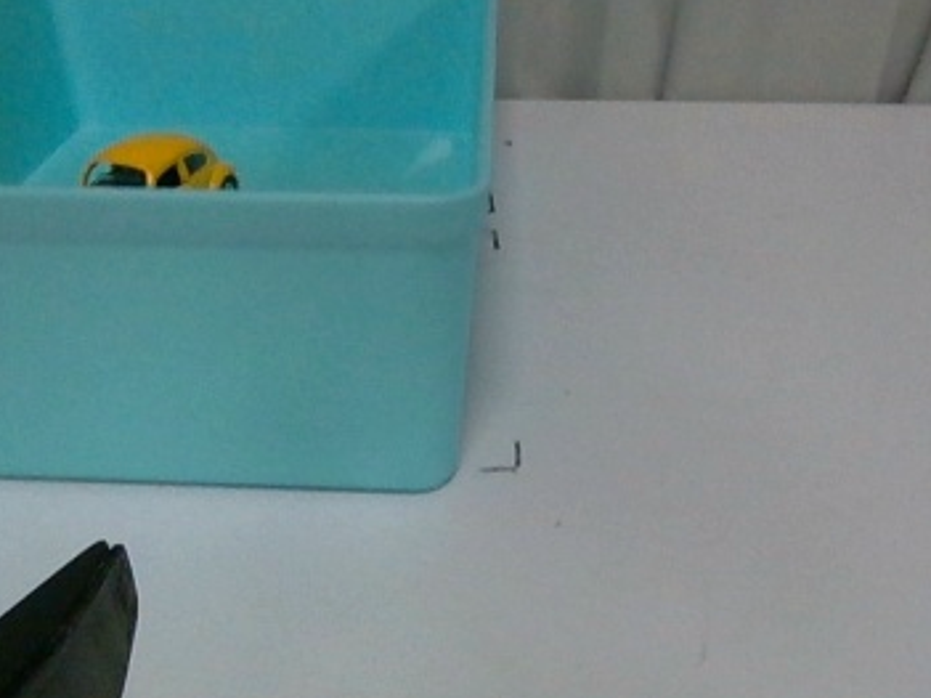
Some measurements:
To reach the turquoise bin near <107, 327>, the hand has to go left.
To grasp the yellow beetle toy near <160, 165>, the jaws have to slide left.
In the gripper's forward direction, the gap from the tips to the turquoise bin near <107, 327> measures 18.4 centimeters.
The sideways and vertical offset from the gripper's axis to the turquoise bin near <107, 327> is 10.5 centimeters left and 8.2 centimeters down.
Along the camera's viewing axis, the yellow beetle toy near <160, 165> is 48.7 centimeters out.
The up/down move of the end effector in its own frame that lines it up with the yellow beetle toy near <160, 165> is 11.0 centimeters down.
